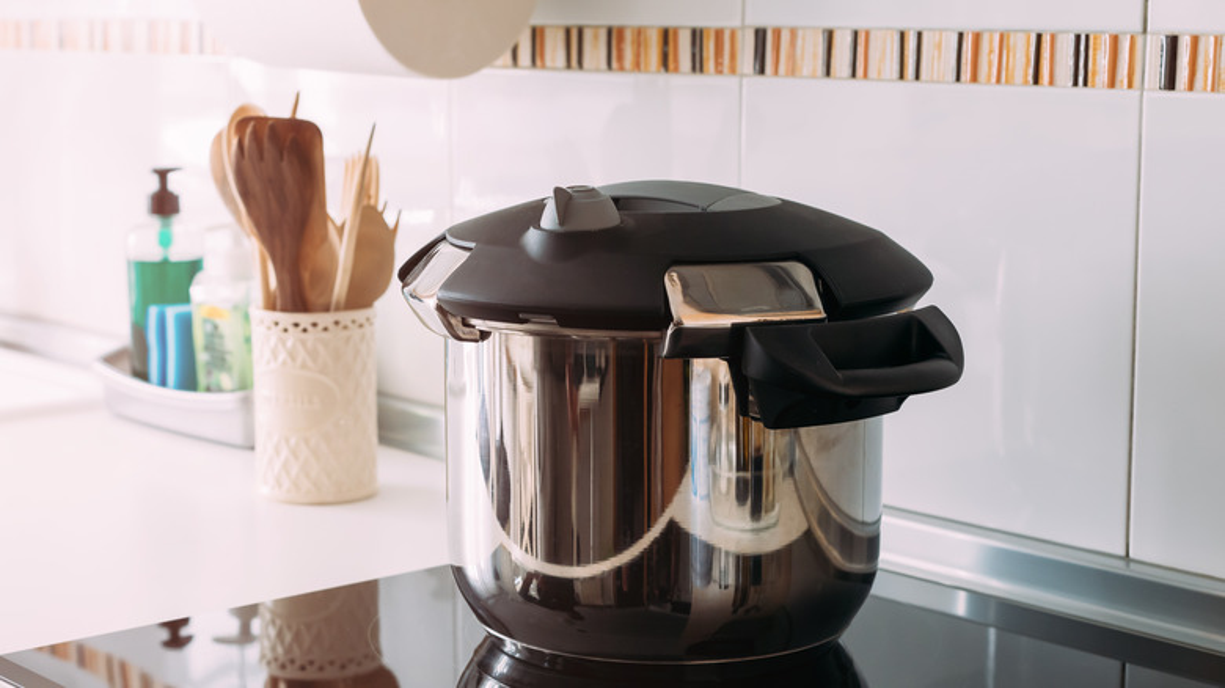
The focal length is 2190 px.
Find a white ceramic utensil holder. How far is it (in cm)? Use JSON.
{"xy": [314, 406], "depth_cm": 169.1}
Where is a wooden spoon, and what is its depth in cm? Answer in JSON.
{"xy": [234, 193], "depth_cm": 170.4}
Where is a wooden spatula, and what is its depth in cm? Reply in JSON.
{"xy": [283, 197], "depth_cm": 166.1}
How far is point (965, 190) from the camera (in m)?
1.450
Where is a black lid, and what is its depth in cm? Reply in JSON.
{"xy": [660, 242], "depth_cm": 123.2}
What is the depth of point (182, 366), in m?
1.961
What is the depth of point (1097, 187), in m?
1.388
